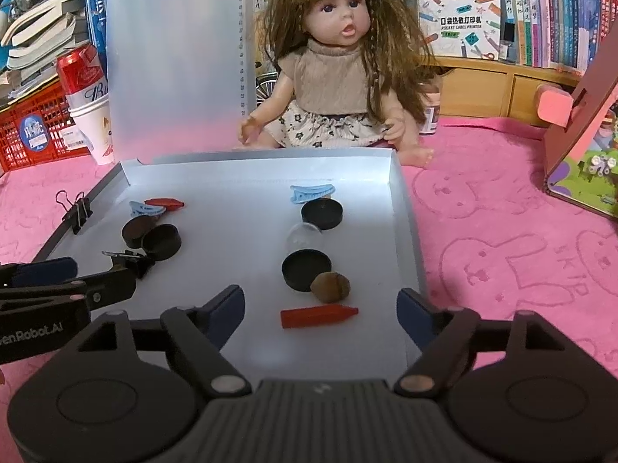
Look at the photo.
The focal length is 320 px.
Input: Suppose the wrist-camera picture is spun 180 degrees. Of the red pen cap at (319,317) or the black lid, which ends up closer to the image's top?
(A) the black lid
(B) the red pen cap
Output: B
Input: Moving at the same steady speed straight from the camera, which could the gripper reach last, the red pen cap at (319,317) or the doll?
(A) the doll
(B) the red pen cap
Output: A
